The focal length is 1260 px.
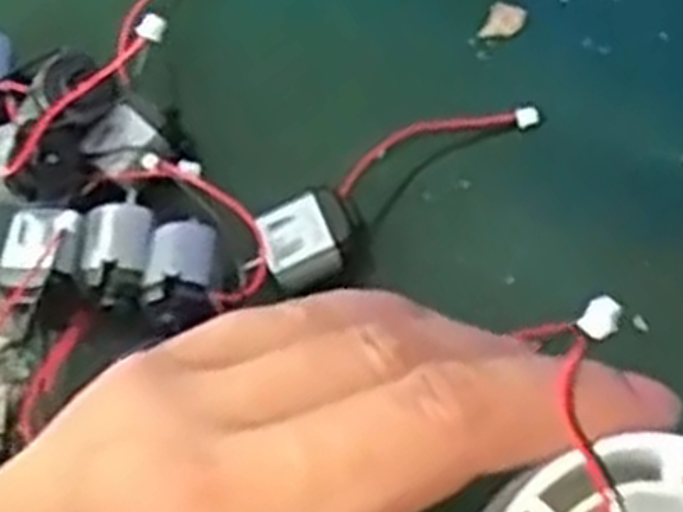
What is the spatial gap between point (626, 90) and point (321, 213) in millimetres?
87

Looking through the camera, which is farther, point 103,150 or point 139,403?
point 103,150

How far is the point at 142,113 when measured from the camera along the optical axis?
0.974ft

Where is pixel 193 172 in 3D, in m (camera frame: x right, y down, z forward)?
(-0.035, -0.020, 0.297)

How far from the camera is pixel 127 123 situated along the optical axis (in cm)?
29.9

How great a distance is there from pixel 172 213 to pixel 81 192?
0.025 metres

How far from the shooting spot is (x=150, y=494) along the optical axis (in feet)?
0.626

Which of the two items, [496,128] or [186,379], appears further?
[496,128]

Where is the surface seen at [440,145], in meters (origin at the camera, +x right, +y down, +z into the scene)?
(0.025, -0.027, 0.311)

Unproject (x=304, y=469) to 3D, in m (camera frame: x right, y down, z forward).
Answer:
(-0.005, 0.031, 0.187)

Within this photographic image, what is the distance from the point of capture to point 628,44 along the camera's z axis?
1.046 ft

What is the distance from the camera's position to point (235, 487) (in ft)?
0.614

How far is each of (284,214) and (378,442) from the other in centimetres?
11.2

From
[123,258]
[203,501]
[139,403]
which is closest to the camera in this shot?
[203,501]

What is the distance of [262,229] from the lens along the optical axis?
29.2 cm

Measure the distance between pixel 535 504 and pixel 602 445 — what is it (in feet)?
0.046

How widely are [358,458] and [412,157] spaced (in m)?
0.137

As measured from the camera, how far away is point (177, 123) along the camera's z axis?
0.306m

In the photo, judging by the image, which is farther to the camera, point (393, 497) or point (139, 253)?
point (139, 253)

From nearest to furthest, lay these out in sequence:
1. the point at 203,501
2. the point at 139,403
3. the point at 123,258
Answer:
1. the point at 203,501
2. the point at 139,403
3. the point at 123,258

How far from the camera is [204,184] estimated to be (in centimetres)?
29.6

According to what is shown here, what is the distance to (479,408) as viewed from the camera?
0.188 metres

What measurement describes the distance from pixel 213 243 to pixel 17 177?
1.81 inches
